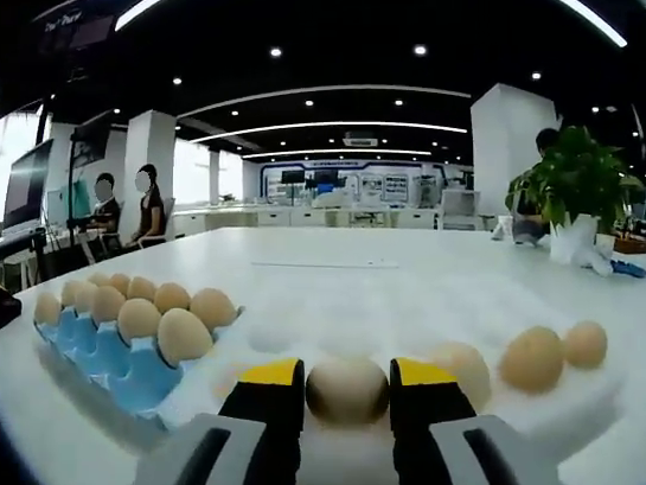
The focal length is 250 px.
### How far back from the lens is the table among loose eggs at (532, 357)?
Approx. 3.5 in

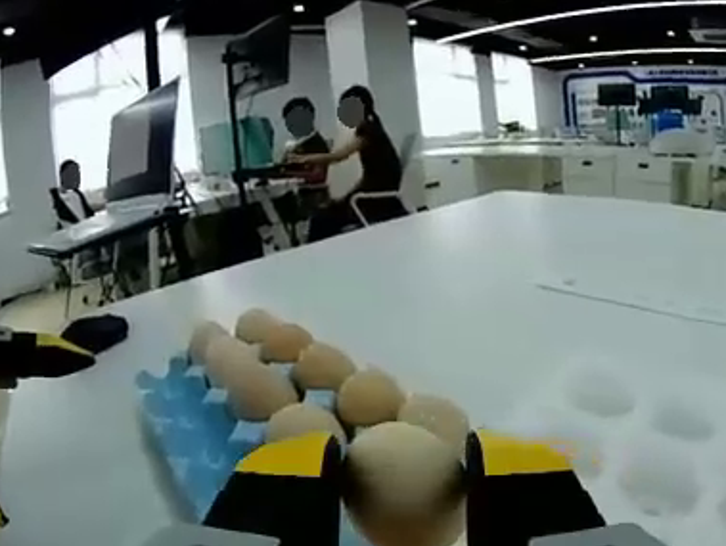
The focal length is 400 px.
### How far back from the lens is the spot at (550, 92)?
Approx. 209.2 in

